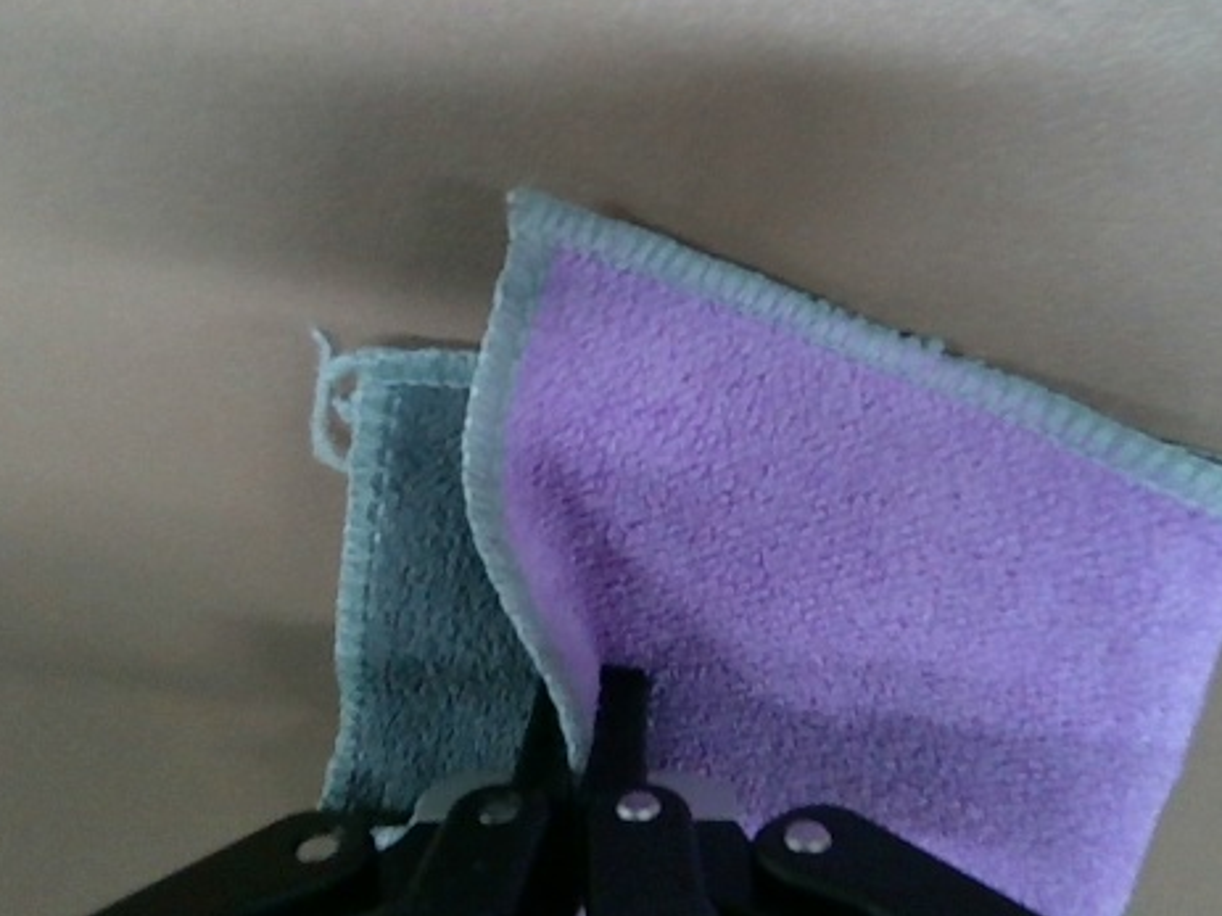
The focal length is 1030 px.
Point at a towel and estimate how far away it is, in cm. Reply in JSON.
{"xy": [917, 595], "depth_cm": 14.0}
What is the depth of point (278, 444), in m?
0.15
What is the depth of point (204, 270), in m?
0.15
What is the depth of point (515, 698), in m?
0.15
